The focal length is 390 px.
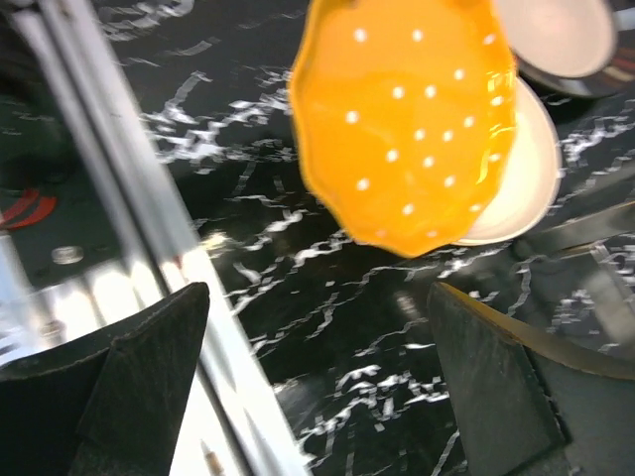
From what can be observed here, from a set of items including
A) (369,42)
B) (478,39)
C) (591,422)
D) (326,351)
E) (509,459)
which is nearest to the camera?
(591,422)

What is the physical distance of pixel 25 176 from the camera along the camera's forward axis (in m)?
0.279

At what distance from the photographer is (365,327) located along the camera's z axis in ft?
1.064

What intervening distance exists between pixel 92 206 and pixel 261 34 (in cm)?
21.9

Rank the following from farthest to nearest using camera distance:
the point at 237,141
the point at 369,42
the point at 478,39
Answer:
the point at 237,141 > the point at 478,39 > the point at 369,42

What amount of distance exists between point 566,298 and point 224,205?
0.327 meters

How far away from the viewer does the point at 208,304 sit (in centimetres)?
15.4

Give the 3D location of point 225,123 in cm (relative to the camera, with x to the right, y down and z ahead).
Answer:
(-8.4, -10.4, 34.0)

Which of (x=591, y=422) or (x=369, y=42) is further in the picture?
(x=369, y=42)

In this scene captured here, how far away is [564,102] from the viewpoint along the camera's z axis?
0.420 metres

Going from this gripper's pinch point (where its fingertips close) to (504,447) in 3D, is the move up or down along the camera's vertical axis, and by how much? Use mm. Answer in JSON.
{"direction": "down", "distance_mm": 28}

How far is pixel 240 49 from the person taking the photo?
35.8 cm

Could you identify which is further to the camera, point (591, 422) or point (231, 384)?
point (231, 384)

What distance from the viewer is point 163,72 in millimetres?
339

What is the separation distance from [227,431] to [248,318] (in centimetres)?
8.4

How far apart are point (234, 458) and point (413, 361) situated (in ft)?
0.521

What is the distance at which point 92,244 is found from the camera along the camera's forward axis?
292 mm

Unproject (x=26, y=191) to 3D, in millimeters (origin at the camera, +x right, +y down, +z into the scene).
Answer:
(-221, -38, 288)

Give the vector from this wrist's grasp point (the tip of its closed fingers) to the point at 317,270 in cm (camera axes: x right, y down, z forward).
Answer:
(-0.1, 0.4, 17.8)

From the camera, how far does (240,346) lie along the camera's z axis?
0.302 metres

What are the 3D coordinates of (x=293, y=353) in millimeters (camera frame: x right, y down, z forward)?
(-22, 88, 309)

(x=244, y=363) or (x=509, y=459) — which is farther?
(x=244, y=363)

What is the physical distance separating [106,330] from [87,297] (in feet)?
0.744

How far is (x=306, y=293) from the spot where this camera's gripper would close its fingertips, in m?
0.174

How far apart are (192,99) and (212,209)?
0.335 feet

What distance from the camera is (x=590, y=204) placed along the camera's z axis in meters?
0.397

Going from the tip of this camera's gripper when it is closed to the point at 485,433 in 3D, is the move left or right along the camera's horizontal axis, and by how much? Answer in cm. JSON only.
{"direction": "right", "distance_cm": 4.4}
